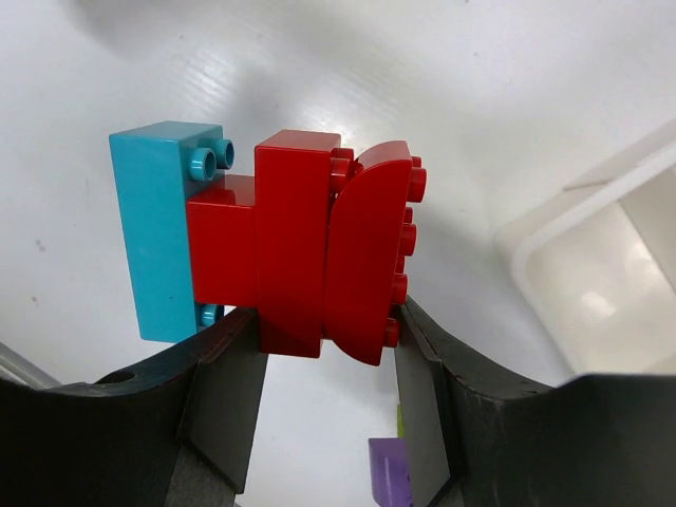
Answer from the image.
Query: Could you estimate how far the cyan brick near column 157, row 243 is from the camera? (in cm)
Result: 11.5 centimetres
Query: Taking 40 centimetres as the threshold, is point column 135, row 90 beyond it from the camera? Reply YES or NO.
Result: NO
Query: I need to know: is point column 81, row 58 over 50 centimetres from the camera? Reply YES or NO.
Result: NO
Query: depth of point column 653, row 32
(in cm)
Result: 24.2 centimetres
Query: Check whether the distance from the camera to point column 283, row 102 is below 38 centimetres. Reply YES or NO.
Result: YES
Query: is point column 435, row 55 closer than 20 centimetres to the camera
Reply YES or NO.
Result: NO
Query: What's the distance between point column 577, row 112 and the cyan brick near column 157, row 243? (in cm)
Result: 25.0 centimetres
